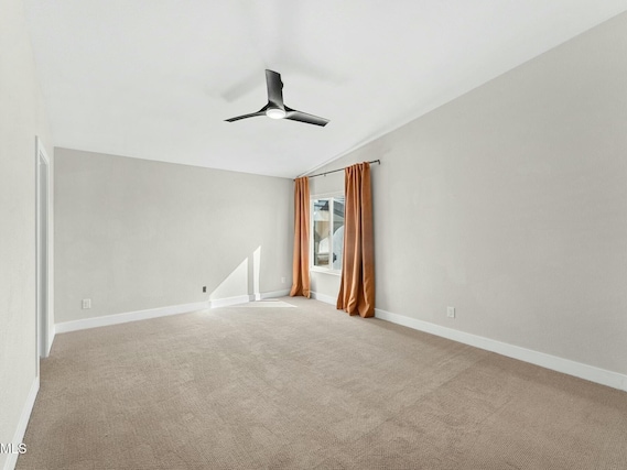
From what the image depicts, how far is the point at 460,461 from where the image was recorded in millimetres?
1836

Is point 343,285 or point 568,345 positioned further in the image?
point 343,285

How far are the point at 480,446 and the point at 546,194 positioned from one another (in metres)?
2.44

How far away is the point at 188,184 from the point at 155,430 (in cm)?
367

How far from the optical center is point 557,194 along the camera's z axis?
10.3 ft

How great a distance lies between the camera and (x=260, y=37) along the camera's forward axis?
8.28 feet

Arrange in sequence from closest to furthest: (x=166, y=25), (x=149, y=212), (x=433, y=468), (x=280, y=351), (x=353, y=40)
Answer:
(x=433, y=468), (x=166, y=25), (x=353, y=40), (x=280, y=351), (x=149, y=212)

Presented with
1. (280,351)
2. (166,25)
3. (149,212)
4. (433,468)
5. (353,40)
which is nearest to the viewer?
(433,468)

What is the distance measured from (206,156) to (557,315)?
15.3 feet

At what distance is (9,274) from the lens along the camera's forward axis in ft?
5.46

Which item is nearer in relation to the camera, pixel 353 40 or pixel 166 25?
pixel 166 25

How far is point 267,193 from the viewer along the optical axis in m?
5.95

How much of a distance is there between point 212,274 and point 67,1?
3896 millimetres

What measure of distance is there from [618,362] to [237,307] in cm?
457

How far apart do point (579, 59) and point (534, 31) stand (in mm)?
520

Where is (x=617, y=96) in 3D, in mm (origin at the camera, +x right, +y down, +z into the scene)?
(2594, -1188, 2824)

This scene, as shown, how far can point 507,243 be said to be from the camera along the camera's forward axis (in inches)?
136

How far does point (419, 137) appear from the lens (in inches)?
168

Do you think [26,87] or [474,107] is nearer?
[26,87]

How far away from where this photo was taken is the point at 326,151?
16.9 feet

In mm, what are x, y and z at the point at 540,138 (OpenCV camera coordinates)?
(2234, -958, 3226)

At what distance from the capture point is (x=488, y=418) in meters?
2.26

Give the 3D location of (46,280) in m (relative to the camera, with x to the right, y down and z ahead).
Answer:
(-2.72, 0.46, 3.09)
